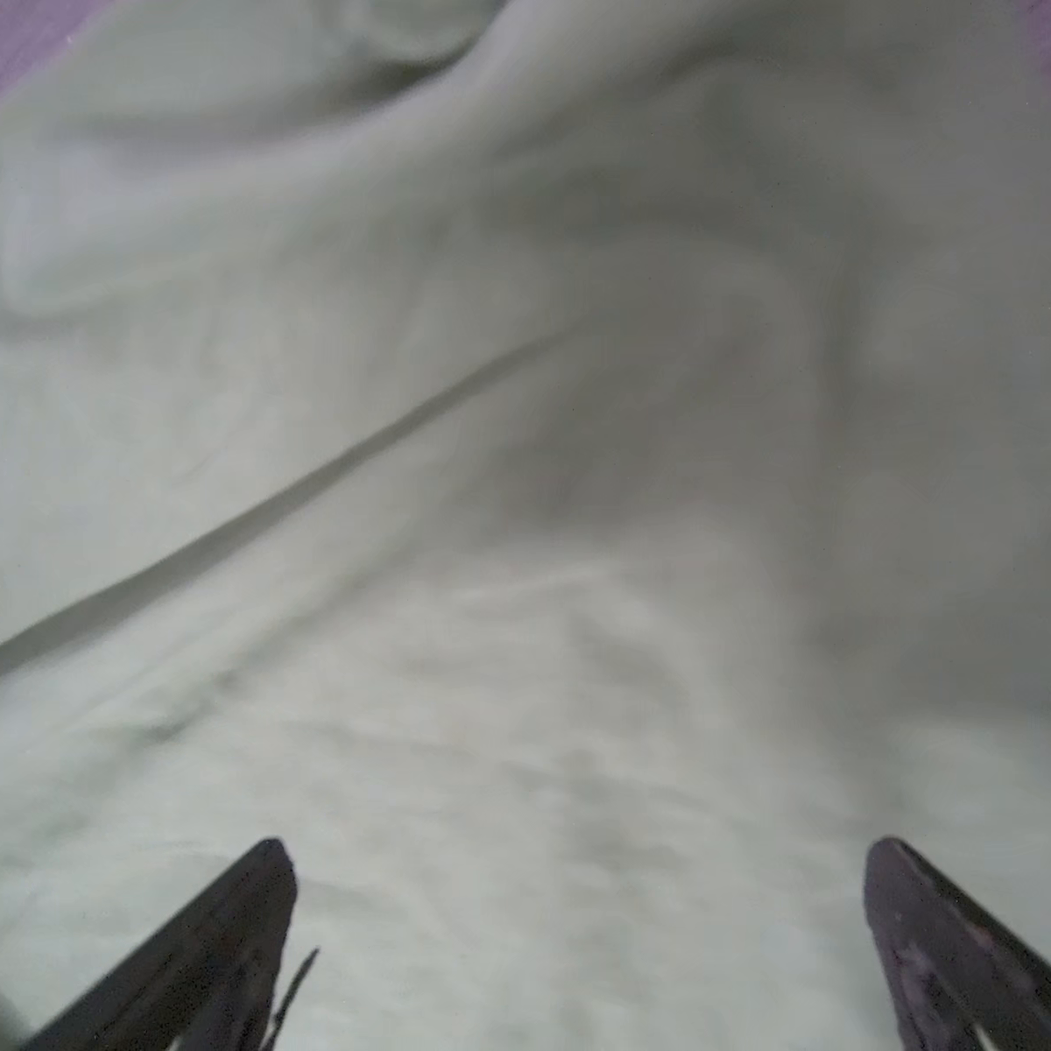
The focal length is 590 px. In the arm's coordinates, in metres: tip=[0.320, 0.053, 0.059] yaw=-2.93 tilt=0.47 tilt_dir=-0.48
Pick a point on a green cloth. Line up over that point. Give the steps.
Green cloth: at (518, 472)
Where the gripper would land: (656, 726)
Offset right in the image ≈ -0.033 m
Offset up in the image ≈ 0.053 m
Image right, in the arm's axes = (cos(yaw), sin(yaw)) = (cos(-2.93), sin(-2.93)) = (-0.978, -0.210)
Image up, in the arm's axes = (-sin(yaw), cos(yaw)) = (0.210, -0.978)
Move = offset right * image right + offset up * image up = -0.033 * (-0.978, -0.210) + 0.053 * (0.210, -0.978) = (0.043, -0.045) m
Target = tip + move = (0.320, 0.053) + (0.043, -0.045) = (0.363, 0.008) m
Distance to move = sqrt(0.043^2 + (-0.045)^2) = 0.062 m
Lined up before the move (within 0.02 m)? 0.062 >= 0.02, so no
